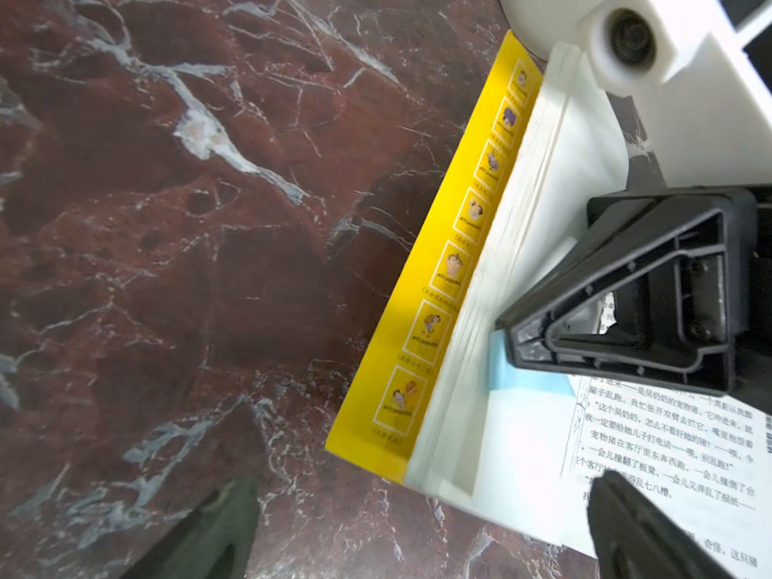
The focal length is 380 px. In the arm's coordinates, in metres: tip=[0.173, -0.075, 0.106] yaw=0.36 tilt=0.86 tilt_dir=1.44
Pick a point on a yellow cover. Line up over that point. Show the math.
Yellow cover: pixel (376, 427)
Where the gripper would land: (356, 455)
Gap right in the image ≈ 0.006 m
Gap up in the image ≈ 0.008 m
Image right, in the arm's axes = (cos(yaw), sin(yaw)) = (cos(0.36), sin(0.36)) = (0.936, 0.352)
Image up, in the arm's axes = (-sin(yaw), cos(yaw)) = (-0.352, 0.936)
Move = gap right × image right + gap up × image up = 0.006 × (0.936, 0.352) + 0.008 × (-0.352, 0.936) = (0.003, 0.010) m
Goal = tip + move = (0.173, -0.075) + (0.003, 0.010) = (0.176, -0.065) m
Distance to move = √(0.003² + 0.010²) = 0.010 m
Already lined up (within 0.02 m)? 0.010 < 0.02, so yes
